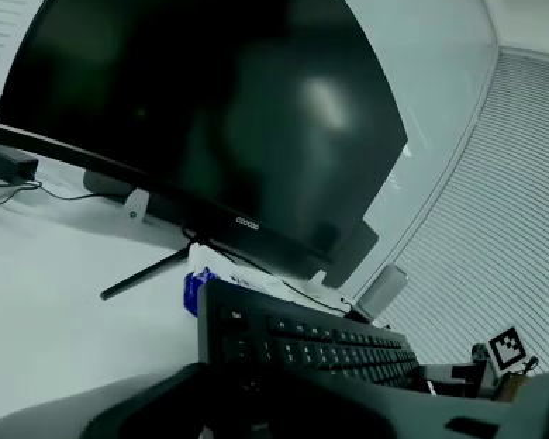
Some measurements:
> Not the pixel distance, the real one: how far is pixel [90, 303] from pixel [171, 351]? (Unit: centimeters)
~9.2 centimeters
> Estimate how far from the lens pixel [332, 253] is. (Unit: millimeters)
~506 millimeters
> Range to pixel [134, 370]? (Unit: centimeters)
~11.8 centimeters
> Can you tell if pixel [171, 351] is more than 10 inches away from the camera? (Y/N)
N
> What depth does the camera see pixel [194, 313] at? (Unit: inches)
~8.7 inches
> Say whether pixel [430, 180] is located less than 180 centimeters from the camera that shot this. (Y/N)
Y
